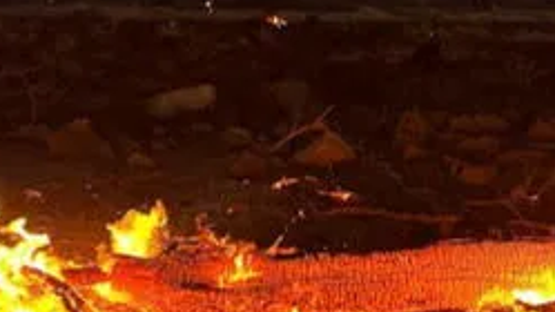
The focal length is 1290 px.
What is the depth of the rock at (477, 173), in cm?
991.4
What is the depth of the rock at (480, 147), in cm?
1101.6
